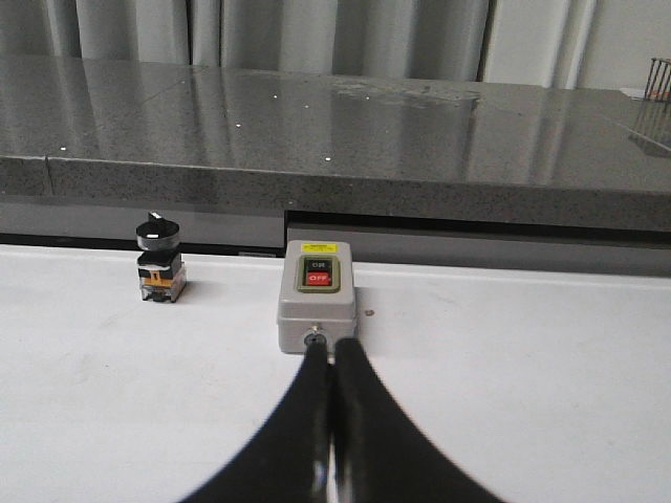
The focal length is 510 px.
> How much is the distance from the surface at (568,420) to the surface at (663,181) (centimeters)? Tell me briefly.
The surface at (568,420) and the surface at (663,181) sit about 29.7 cm from each other.
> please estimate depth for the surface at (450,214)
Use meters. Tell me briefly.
The surface at (450,214) sits 0.500 m from the camera.
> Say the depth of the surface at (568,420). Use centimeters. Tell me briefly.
In this image, the depth of the surface at (568,420) is roughly 35.0 cm.
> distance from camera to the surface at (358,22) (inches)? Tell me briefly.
The surface at (358,22) has a depth from the camera of 42.1 in.
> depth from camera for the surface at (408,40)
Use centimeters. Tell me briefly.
The surface at (408,40) has a depth from the camera of 103.8 cm.
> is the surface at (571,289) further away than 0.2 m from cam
Yes
